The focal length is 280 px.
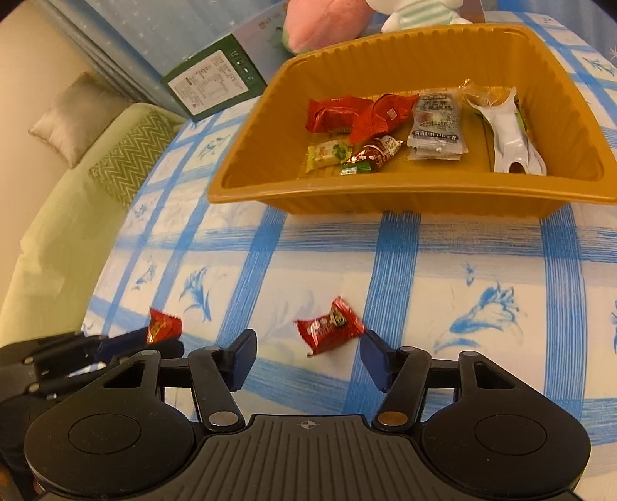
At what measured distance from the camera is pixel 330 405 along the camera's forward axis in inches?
6.30

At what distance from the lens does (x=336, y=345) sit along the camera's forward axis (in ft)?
0.57

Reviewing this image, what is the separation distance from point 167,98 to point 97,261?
0.83 m

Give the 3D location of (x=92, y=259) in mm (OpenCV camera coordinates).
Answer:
(-951, -31, 1019)

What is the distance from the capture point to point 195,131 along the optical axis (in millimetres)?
480

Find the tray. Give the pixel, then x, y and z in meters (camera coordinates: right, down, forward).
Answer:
(247, 193), at (-0.040, -0.048, 0.183)

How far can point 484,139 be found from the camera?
0.19m

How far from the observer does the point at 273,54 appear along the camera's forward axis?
0.40m

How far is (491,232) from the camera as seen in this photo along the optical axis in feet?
0.52

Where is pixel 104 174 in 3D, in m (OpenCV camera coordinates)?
(-0.834, -0.379, 0.928)

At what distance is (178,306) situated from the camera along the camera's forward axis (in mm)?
266

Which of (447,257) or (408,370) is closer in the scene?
(408,370)

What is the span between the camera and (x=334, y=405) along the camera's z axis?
159 millimetres

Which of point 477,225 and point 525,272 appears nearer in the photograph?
point 525,272

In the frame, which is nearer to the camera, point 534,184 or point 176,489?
point 176,489

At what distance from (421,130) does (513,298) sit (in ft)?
0.45

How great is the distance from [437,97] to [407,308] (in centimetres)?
18.1

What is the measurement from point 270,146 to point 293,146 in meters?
0.03
